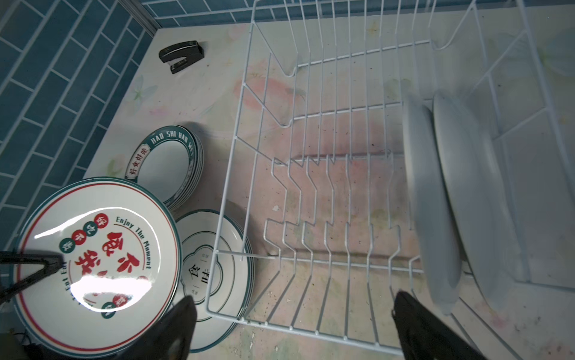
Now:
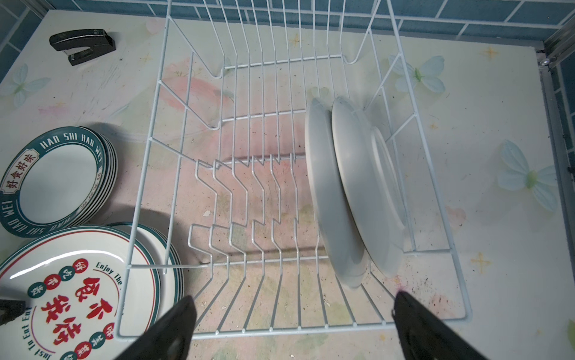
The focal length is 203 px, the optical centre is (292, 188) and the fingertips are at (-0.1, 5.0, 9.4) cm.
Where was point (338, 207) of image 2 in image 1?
[440, 212]
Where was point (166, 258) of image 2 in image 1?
[242, 247]
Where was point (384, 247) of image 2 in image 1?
[493, 272]
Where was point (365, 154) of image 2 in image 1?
[473, 154]
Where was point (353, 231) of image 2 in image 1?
[453, 245]
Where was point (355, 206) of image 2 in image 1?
[459, 214]
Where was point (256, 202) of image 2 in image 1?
[323, 202]
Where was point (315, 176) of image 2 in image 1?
[416, 176]
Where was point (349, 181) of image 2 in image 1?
[454, 183]
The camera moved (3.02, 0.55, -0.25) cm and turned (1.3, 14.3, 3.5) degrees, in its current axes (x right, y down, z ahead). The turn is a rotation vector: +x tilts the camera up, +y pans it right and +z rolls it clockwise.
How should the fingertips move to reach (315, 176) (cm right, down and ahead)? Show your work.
Match in image 1: (416, 176)
Lens distortion: small
Without the rotation = (416, 176) rotated by (-1.3, -14.3, -3.5) degrees = (354, 176)
Parallax in x = 354 - 315 = 39 px
Pixels from centre = 354 - 292 = 62 px
Depth = (focal length * move right - pixels from centre * move ahead) / parallax = (203 * 3.02 - 62 * (-0.25)) / 39 = (613.06 - (-15.5)) / 39 = 628.56 / 39 = 16.1 cm
Right of the camera = (x - centre x) * depth / focal length = (315 - 292) * 16.1 / 203 = 1.8 cm
Down from the camera = (y - centre y) * depth / focal length = (176 - 188) * 16.1 / 203 = -1.0 cm
From the fingertips = (right, down, depth) - fingertips = (1.8, -1.0, 16.1) - (-0.1, 5.0, 9.4) = (1.9, -6.0, 6.7) cm
Would closing now pinch that exact spot? no
